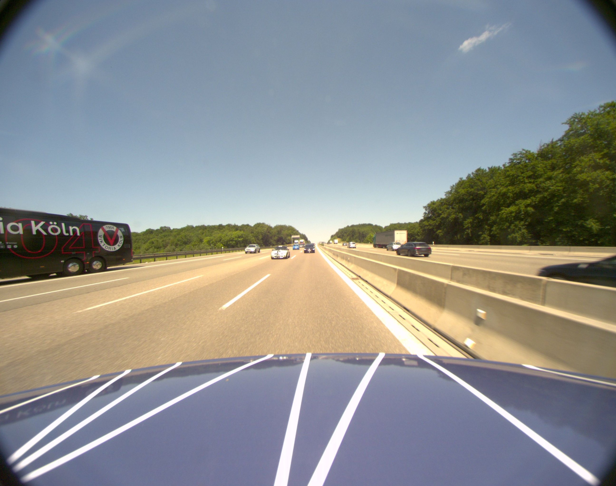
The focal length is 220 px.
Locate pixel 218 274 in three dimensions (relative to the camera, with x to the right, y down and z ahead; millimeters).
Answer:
(-5192, 1681, 12448)

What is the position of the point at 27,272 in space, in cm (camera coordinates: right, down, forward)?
(-1383, 135, 1061)

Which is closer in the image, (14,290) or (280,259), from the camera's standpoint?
(14,290)

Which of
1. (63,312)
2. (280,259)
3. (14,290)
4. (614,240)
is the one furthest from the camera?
(614,240)

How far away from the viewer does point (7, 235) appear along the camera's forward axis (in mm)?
10115

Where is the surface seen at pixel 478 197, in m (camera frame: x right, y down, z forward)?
(48.34, -13.80, 61.93)

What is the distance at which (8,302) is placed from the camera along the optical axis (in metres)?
7.13

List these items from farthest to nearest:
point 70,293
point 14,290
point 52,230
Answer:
1. point 52,230
2. point 14,290
3. point 70,293

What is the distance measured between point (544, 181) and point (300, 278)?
53920mm

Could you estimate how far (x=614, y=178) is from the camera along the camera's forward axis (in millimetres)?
32906

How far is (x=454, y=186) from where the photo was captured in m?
73.5

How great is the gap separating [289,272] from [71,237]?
12.9 metres

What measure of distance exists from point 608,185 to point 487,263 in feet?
115

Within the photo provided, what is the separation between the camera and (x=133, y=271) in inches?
598

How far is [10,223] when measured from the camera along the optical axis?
1026cm

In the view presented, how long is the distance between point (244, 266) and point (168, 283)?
7101 mm

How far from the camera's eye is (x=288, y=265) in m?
16.3

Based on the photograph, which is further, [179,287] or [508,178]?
[508,178]

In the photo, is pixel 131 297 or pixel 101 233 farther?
pixel 101 233

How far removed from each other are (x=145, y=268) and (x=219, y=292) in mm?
13861

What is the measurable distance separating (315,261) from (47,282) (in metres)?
16.6

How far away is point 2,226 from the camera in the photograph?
32.5 ft

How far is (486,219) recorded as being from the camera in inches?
2321
